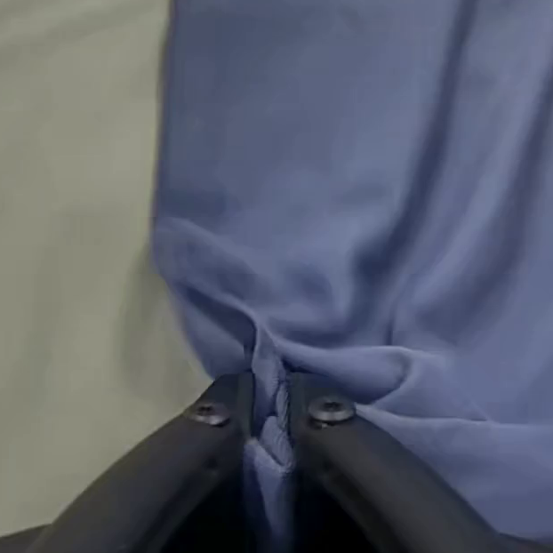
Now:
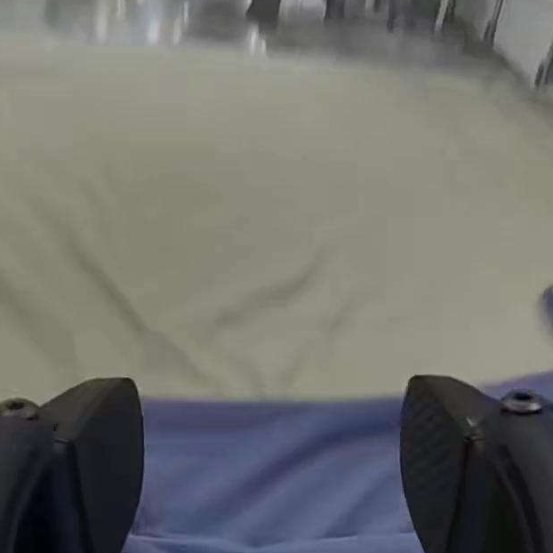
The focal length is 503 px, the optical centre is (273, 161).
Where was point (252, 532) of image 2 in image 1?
[431, 108]
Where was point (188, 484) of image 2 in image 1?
[336, 49]
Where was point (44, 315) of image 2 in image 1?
out of view
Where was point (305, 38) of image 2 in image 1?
out of view
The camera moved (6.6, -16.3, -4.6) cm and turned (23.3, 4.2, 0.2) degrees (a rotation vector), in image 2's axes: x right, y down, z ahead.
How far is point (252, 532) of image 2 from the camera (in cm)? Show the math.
Match in image 1: (431, 108)
Lens distortion: too large to triangulate
Depth ≈ 25.2 cm
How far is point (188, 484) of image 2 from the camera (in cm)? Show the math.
Match in image 1: (336, 49)
Lens distortion: too large to triangulate
Depth ≈ 27.5 cm
